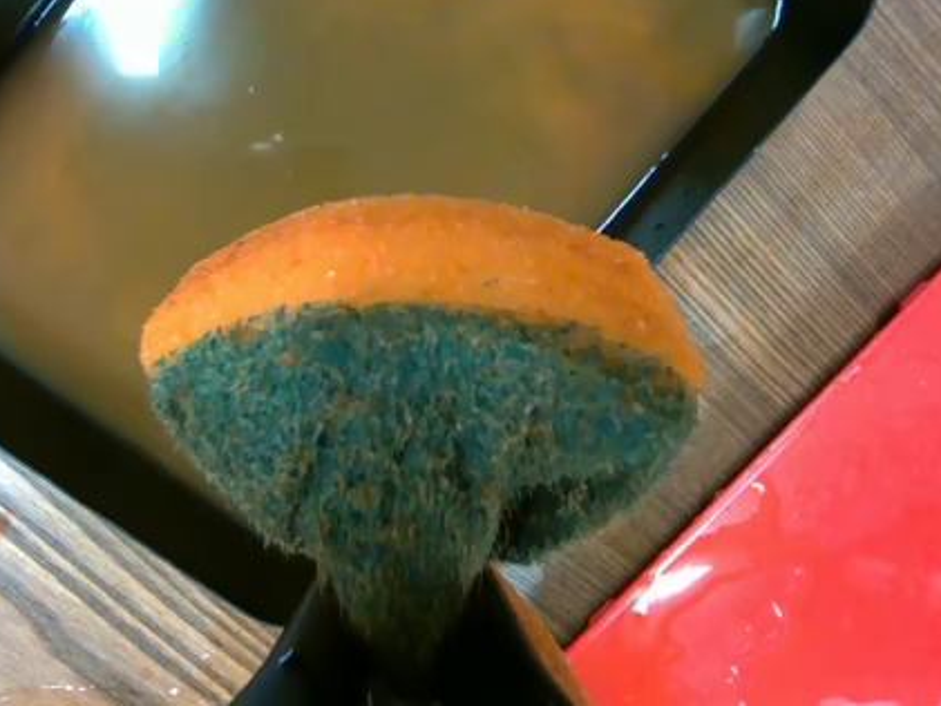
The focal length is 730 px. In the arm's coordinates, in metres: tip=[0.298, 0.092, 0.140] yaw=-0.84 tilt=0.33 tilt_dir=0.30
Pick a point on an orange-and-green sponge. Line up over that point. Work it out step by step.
Orange-and-green sponge: at (421, 385)
Where the gripper would land: (342, 336)
Offset right in the picture ≈ -0.001 m
Offset up in the picture ≈ 0.030 m (measured in the arm's xy plane; from this camera angle, the point appears below the landing spot)
Picture right, in the arm's axes = (cos(yaw), sin(yaw)) = (cos(-0.84), sin(-0.84)) = (0.667, -0.745)
Picture up, in the arm's axes = (-sin(yaw), cos(yaw)) = (0.745, 0.667)
Move = offset right × picture right + offset up × picture up = -0.001 × (0.667, -0.745) + 0.030 × (0.745, 0.667) = (0.022, 0.021) m
Target = tip + move = (0.298, 0.092) + (0.022, 0.021) = (0.320, 0.113) m
Distance to move = √(0.022² + 0.021²) = 0.030 m
Already lined up (within 0.02 m)? 0.030 ≥ 0.02, so no
